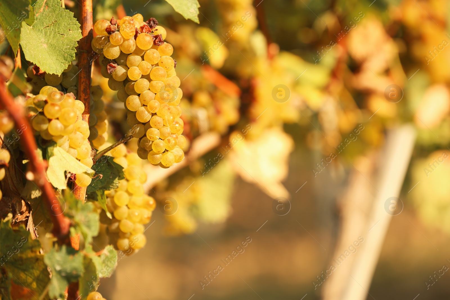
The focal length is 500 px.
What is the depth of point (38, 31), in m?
0.55
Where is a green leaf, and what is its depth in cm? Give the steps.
Position in the image: (82, 216)
Edges: (66, 191), (95, 236)
Size in the image = √((95 − 66)² + (236 − 191)²) = 54 px
True size ≈ 4.9 cm
Depth = focal length × true size / size in the image = 500 × 4.9 / 54 = 45.4 cm
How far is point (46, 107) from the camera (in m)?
0.47
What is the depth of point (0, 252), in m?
0.51
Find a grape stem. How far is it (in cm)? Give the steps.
Position in the image: (114, 145)
Edges: (93, 159), (132, 130)
Size in the image = √((132 − 93)² + (159 − 130)²) = 49 px
True size ≈ 5.2 cm
Depth = focal length × true size / size in the image = 500 × 5.2 / 49 = 53.1 cm
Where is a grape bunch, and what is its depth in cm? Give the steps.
Position in the image: (144, 83)
Edges: (121, 18), (171, 164)
Size in the image = √((171 − 121)² + (164 − 18)²) = 154 px
True size ≈ 16.3 cm
Depth = focal length × true size / size in the image = 500 × 16.3 / 154 = 52.9 cm
